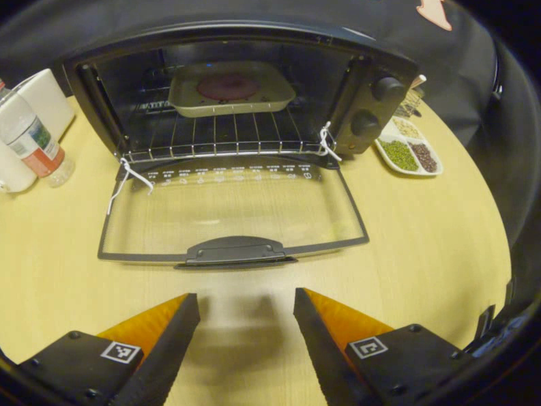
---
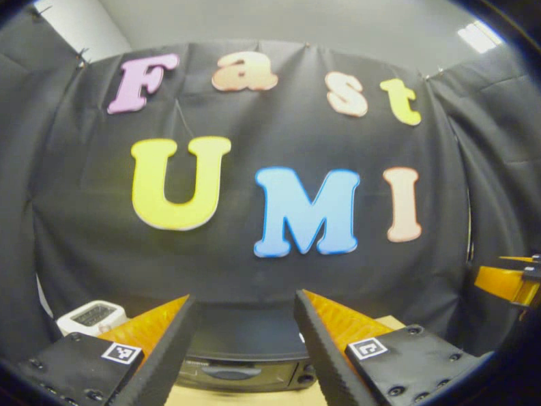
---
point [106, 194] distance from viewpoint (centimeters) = 51.5
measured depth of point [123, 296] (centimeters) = 52.9
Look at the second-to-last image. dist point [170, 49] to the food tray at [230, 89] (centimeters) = 18.2
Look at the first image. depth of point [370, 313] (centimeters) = 21.0
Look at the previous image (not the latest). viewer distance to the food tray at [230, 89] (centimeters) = 25.6
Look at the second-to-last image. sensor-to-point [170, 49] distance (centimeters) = 26.6
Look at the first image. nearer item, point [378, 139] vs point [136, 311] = point [136, 311]
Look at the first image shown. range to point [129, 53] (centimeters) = 10.8
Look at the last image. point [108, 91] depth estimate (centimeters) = 50.9
